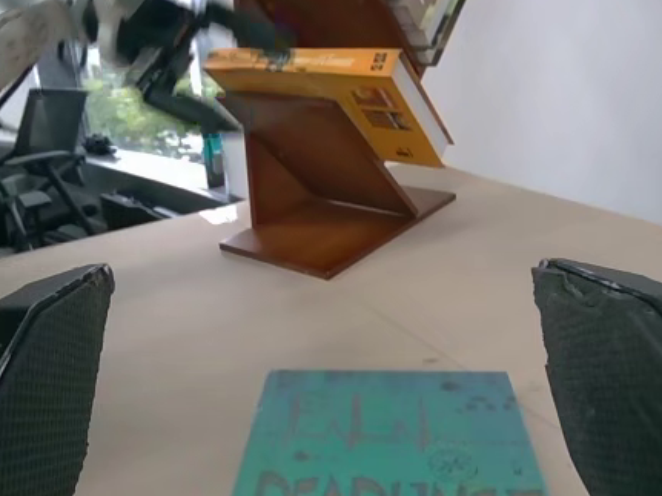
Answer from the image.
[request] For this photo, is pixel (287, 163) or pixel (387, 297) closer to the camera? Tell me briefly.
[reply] Pixel (387, 297) sits closer.
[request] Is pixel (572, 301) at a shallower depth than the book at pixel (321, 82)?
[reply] Yes
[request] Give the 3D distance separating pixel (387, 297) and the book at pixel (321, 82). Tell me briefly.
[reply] Straight line: 20.6 cm.
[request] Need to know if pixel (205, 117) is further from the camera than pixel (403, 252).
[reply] No
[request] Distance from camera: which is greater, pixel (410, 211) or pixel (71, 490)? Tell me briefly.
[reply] I think pixel (410, 211).
